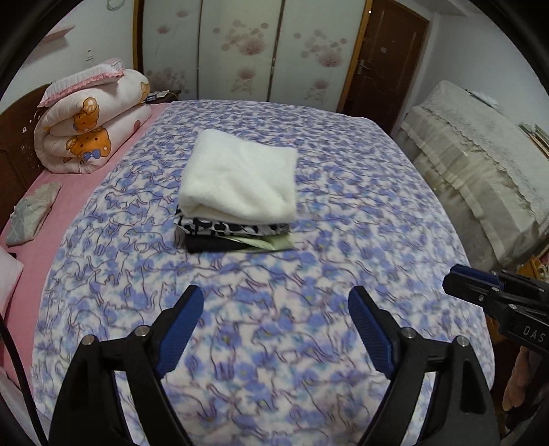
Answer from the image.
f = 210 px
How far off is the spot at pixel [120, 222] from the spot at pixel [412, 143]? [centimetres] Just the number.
202.5

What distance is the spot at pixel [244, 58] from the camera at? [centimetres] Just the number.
140.8

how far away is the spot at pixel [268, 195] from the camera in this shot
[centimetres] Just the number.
46.7

